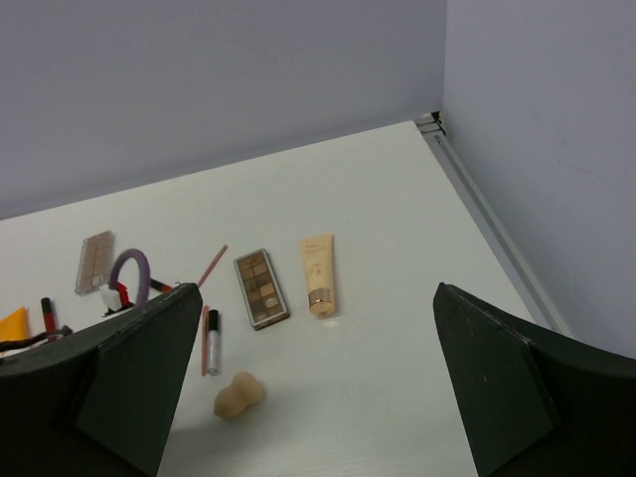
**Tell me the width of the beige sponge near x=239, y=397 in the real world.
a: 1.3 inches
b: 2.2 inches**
a: 1.3 inches

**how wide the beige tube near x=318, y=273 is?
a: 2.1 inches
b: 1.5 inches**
b: 1.5 inches

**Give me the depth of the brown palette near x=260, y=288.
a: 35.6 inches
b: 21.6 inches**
b: 21.6 inches

